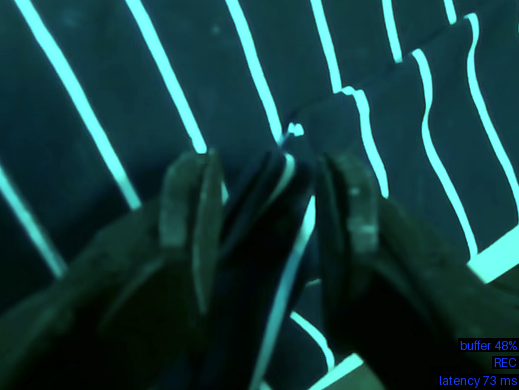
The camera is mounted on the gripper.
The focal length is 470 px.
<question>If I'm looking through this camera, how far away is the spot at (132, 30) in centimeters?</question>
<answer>13.6</answer>
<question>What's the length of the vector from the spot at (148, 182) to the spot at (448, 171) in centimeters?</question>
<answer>11.5</answer>
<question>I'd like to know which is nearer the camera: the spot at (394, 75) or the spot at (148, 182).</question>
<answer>spot at (148, 182)</answer>
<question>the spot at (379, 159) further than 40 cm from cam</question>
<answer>No</answer>
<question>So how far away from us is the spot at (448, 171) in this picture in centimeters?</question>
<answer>18.0</answer>
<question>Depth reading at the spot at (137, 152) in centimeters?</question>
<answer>13.6</answer>
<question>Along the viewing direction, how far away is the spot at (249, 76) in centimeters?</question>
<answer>15.1</answer>
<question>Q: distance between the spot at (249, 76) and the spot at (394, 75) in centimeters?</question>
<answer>5.7</answer>
